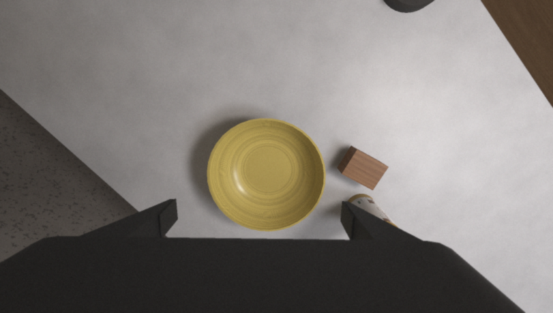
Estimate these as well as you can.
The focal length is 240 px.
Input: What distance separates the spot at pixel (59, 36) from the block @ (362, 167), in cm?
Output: Somewhere around 49.7cm.
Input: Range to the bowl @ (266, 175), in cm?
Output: 40.4cm from the camera.
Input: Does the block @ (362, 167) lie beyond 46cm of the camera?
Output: no
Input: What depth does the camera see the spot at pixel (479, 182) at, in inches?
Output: I'd estimate 15.8in.
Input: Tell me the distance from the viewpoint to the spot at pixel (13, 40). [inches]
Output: Maybe 14.5in.
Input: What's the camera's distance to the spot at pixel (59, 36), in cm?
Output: Around 36.5cm.
